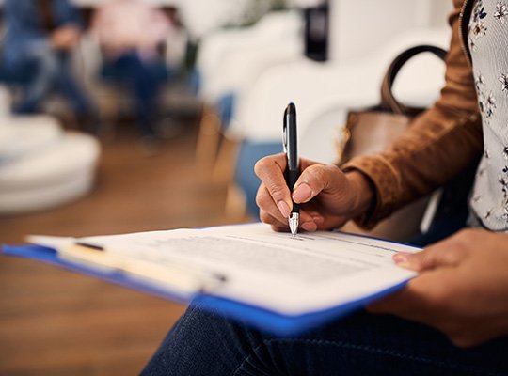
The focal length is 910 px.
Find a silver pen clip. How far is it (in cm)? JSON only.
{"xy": [285, 132], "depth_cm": 92.5}
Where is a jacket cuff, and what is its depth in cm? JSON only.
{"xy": [380, 186], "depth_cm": 97.9}
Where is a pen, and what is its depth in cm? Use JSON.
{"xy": [292, 161], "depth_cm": 90.8}
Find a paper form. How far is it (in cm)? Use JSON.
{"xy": [271, 263], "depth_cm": 72.3}
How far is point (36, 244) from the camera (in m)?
0.78
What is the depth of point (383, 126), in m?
1.15
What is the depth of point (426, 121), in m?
1.04
